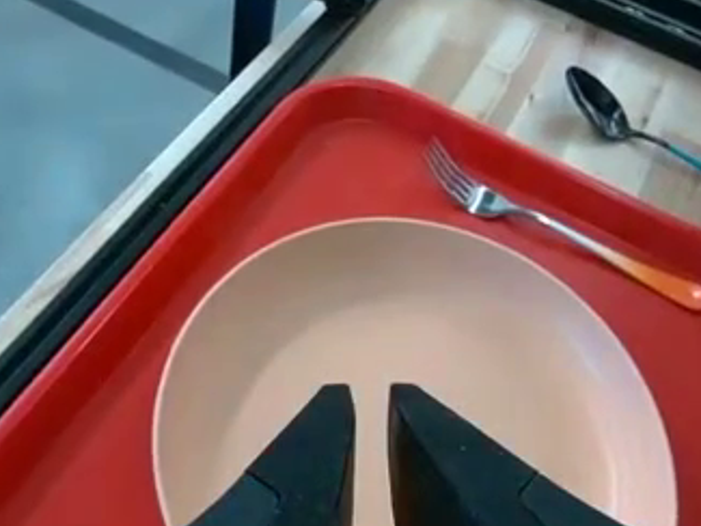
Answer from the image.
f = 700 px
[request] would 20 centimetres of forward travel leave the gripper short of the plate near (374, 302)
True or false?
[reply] true
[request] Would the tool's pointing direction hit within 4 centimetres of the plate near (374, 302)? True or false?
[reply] false
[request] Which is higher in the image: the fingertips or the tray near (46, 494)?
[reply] the fingertips
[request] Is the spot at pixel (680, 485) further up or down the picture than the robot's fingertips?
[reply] down
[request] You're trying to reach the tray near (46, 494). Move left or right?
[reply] left
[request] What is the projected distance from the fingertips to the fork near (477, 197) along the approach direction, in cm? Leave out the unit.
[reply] 36.1
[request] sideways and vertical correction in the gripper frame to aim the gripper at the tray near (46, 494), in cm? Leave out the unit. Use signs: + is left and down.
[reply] 13.8, 14.7
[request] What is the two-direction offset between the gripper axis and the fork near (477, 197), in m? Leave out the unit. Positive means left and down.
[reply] -0.097, 0.040
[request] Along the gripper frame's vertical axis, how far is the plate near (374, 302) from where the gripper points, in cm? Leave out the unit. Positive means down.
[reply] 8.6
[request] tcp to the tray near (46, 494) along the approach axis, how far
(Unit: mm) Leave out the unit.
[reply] 183
